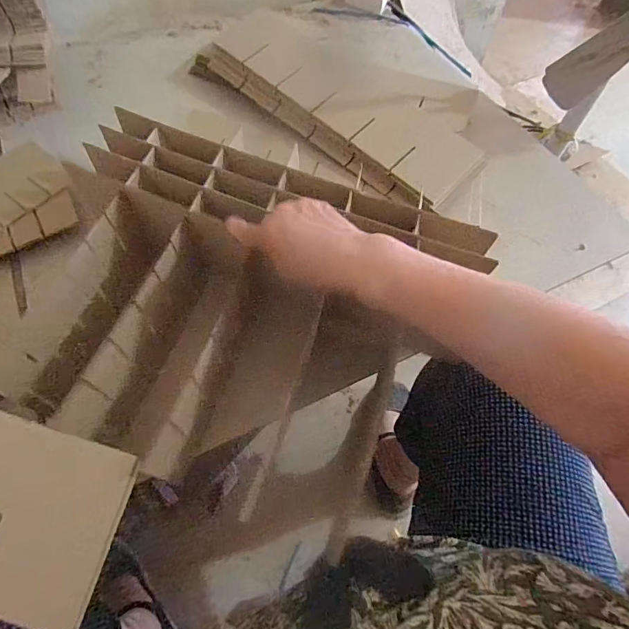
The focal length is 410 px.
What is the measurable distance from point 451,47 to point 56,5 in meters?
0.921

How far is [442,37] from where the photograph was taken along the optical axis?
3.335ft

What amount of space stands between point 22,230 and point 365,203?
424 millimetres

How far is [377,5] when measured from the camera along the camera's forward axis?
81.5 cm

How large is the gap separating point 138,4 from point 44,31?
9.28 inches

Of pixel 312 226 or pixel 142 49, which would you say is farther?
pixel 142 49

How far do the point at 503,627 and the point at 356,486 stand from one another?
532 mm

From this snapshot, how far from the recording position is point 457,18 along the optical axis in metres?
1.026

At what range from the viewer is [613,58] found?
615 mm

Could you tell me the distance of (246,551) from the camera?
28.33 inches

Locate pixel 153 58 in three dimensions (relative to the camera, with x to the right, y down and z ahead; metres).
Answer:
(-0.301, -0.480, 0.720)

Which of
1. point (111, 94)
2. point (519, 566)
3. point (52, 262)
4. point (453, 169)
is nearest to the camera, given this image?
point (519, 566)

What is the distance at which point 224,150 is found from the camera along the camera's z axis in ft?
1.460

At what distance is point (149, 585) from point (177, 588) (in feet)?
0.145

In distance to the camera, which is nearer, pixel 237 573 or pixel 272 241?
pixel 272 241

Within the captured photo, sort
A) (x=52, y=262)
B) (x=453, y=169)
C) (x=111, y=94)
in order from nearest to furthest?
(x=52, y=262) → (x=453, y=169) → (x=111, y=94)

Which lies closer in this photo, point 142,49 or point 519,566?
point 519,566

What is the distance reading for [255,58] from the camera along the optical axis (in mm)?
636

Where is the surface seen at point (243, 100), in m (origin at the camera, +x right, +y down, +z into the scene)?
(-0.116, -0.352, 0.641)

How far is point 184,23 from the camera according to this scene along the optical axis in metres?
0.767

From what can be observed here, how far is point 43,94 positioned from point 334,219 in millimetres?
527

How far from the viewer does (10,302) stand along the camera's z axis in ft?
1.566

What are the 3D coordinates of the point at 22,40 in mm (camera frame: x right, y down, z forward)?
(-426, -401, 554)
